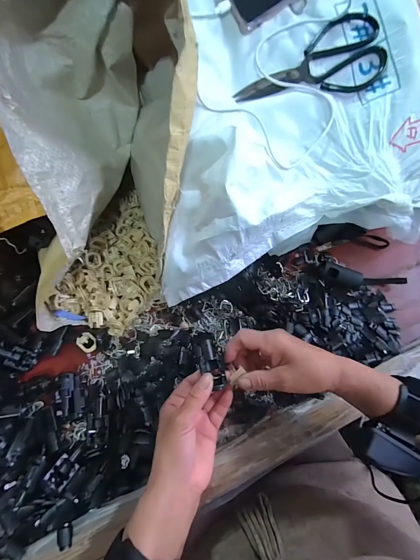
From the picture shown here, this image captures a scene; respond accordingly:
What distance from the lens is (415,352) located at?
0.40 m

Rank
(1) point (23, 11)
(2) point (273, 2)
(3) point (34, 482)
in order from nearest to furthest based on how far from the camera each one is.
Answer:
(1) point (23, 11)
(3) point (34, 482)
(2) point (273, 2)

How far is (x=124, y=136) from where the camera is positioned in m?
0.37

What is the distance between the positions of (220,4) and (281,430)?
0.55 m

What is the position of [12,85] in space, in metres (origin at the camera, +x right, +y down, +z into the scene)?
(-0.186, -0.183, 0.255)

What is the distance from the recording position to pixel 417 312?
43.6cm

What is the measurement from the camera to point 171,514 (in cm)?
23.4

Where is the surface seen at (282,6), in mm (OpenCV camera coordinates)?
(99, -373, 369)

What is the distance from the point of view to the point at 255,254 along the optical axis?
358mm

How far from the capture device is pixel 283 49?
37.3 centimetres

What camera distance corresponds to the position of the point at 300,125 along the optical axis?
379 mm

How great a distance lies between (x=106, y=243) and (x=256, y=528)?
0.41 meters

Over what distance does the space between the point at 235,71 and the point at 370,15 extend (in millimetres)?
193

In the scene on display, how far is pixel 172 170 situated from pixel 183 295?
0.16 metres

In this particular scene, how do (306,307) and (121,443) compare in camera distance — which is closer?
(121,443)

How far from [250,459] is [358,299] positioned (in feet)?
0.93

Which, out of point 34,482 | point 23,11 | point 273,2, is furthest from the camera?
point 273,2

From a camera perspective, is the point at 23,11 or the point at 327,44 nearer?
the point at 23,11

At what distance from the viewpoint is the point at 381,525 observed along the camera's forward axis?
317mm

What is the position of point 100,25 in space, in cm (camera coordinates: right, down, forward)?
(-10.2, -23.6, 25.1)

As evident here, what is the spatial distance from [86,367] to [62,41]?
37.8 cm

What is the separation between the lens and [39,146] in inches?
10.28

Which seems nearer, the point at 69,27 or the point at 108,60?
the point at 69,27
